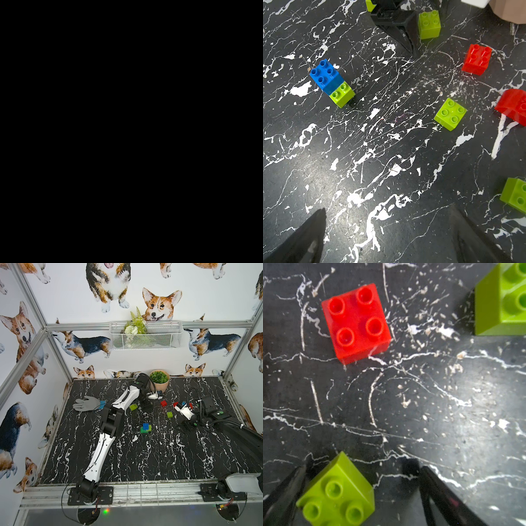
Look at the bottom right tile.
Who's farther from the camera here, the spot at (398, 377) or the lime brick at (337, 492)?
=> The more distant is the spot at (398, 377).
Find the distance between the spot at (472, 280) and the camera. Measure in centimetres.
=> The spot at (472, 280) sits about 11.0 cm away.
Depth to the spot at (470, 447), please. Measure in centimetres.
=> I'd estimate 11.0 cm.
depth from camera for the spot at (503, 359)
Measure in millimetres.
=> Around 114 mm.
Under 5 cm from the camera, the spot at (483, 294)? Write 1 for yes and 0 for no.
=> 0
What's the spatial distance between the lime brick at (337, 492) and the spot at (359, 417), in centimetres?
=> Somewhere around 4.2 cm.
